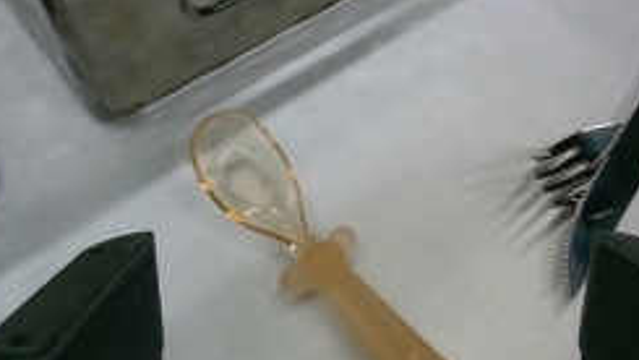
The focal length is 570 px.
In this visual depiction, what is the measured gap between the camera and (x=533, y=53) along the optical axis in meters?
0.227

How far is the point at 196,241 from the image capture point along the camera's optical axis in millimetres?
174

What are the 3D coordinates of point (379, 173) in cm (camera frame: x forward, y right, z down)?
(19.3, 2.0, -0.2)

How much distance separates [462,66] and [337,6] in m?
0.053

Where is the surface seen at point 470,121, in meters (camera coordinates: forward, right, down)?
(0.208, 0.055, -0.021)

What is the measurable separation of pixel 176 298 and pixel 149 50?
0.241ft

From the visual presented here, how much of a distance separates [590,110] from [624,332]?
5.99 inches

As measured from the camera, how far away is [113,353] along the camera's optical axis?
3.09 inches

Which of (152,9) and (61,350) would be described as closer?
(61,350)

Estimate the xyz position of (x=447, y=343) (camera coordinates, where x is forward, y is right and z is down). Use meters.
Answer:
(0.170, 0.039, 0.050)

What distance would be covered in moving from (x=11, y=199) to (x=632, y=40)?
0.794 feet

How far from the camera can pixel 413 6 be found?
0.229 m

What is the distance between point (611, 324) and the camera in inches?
3.48

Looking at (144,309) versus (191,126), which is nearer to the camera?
(144,309)

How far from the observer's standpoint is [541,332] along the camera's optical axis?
175 millimetres

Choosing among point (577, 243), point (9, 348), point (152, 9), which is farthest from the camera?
point (577, 243)

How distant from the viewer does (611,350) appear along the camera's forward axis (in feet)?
0.291

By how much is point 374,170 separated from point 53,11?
0.106 metres

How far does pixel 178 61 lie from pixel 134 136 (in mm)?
29

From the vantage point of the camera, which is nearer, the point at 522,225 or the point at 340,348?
the point at 340,348

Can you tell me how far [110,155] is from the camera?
7.22 inches

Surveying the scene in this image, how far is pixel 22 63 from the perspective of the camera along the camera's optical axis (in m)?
0.194

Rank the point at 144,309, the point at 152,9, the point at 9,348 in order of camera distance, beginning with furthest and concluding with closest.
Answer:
the point at 152,9 → the point at 144,309 → the point at 9,348
